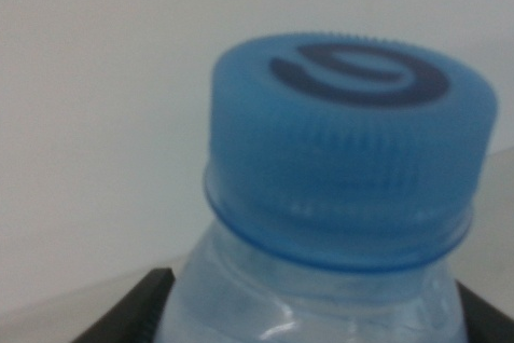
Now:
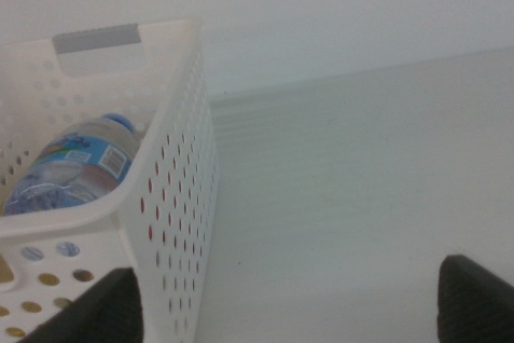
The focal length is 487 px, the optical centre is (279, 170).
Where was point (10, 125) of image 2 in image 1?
out of view
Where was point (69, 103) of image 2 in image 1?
out of view
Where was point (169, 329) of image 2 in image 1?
out of view
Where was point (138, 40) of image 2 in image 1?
out of view
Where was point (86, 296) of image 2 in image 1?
on the gripper
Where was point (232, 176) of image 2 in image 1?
out of view
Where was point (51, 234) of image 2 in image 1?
out of view
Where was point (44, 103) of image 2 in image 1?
out of view
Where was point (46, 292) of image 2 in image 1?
out of view
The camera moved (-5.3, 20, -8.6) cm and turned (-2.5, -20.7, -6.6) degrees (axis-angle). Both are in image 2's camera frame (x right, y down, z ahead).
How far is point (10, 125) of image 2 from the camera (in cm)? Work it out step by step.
In image 1: out of view, so can't triangulate
Estimated depth ≈ 42.7 cm
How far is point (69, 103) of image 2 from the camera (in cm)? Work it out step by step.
In image 1: out of view, so can't triangulate
Estimated depth ≈ 44.1 cm
